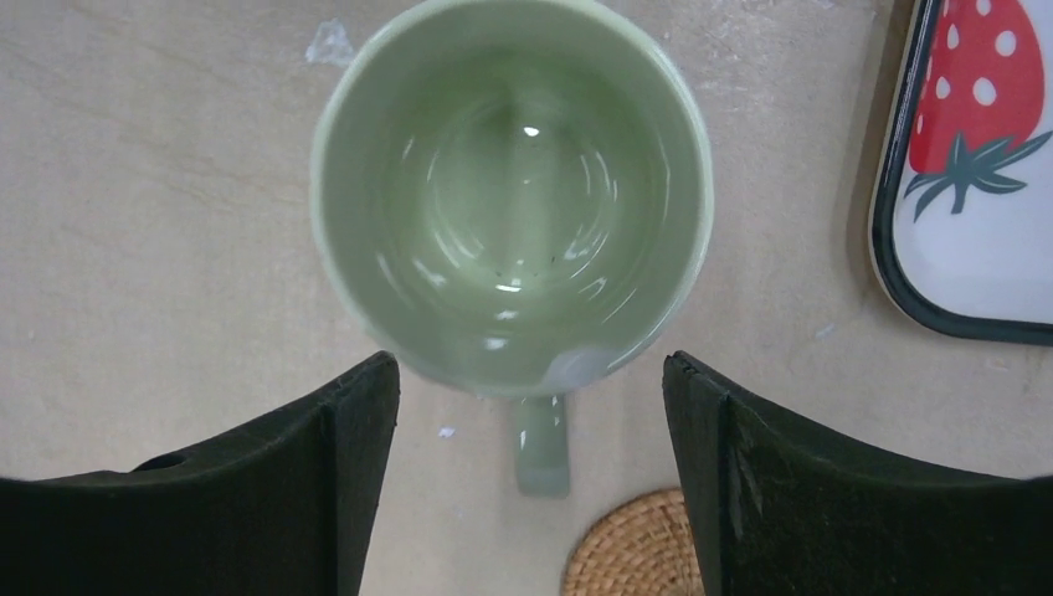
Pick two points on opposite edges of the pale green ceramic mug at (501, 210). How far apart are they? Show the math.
True size: about 8.6 cm
Endpoints: (328, 104), (671, 314)
Size in pixels = sqrt((671 - 328)^2 + (314 - 104)^2) = 402 px
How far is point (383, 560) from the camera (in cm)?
23.4
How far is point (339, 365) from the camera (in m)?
0.22
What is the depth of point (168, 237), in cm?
20.5
